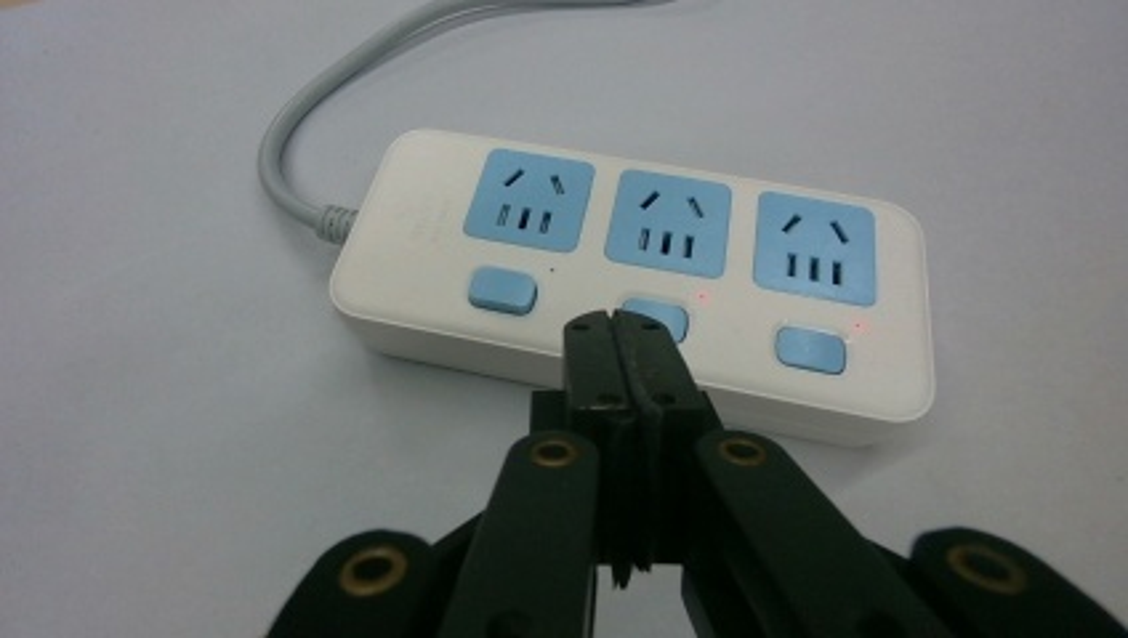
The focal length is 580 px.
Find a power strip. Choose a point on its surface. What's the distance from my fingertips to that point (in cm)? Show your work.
Where the fingertips would meet: at (616, 352), depth ≈ 11.2 cm
Power strip: at (514, 235), depth ≈ 16.7 cm
Ahead = object depth - fingertip depth = 16.7 - 11.2 = 5.5 cm
Right of the fingertips ≈ -2.4 cm
Down from the fingertips ≈ -3.1 cm
Total distance = sqrt(ahead^2 + right^2 + down^2) = sqrt(5.5^2 + (-2.4)^2 + (-3.1)^2) = 6.8 cm
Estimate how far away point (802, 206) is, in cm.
17.1
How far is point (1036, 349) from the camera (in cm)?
18.3
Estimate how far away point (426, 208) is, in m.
0.17
